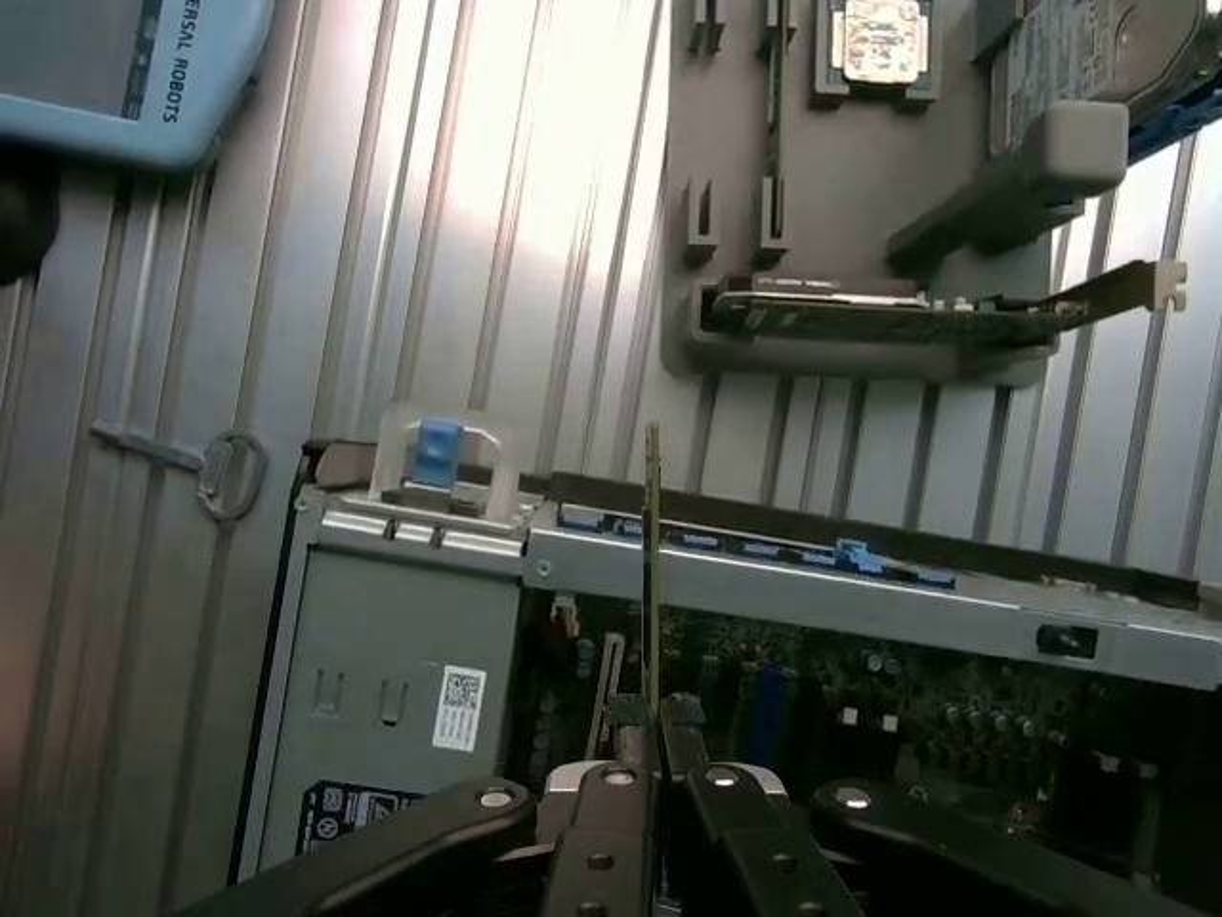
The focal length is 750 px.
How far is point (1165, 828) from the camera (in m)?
0.382
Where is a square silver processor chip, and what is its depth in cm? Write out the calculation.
Pixel: (881, 37)
Edges: (833, 42), (928, 42)
Span in pixels = 928 − 833 = 95 px
Physical span ≈ 4.9 cm
Distance = focal length × physical span / span in pixels = 750 × 4.9 / 95 = 38.7 cm
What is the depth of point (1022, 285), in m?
0.398
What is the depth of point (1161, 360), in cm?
40.9
